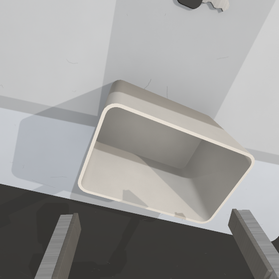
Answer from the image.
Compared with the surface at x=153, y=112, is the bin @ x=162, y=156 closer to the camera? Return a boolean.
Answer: false
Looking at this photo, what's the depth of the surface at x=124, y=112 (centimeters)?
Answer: ~20.6 centimeters
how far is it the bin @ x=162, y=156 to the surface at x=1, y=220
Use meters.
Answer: ~0.229 meters
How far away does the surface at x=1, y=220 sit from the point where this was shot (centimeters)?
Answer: ~26.5 centimeters
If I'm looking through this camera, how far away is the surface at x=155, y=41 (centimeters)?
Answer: ~18.1 centimeters
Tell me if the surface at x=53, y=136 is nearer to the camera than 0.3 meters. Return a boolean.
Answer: true
